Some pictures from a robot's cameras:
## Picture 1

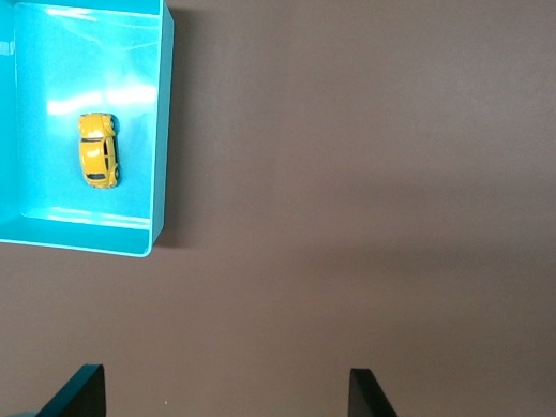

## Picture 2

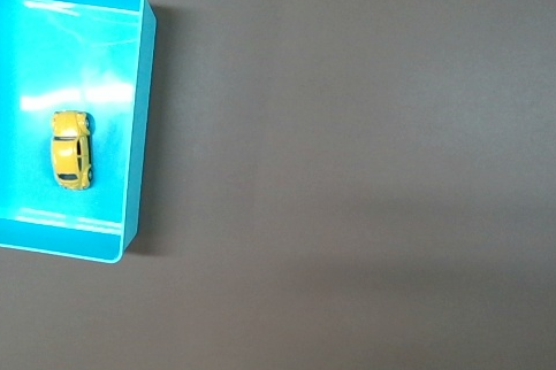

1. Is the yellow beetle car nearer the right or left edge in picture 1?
left
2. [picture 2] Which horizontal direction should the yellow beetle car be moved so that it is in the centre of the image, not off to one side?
right
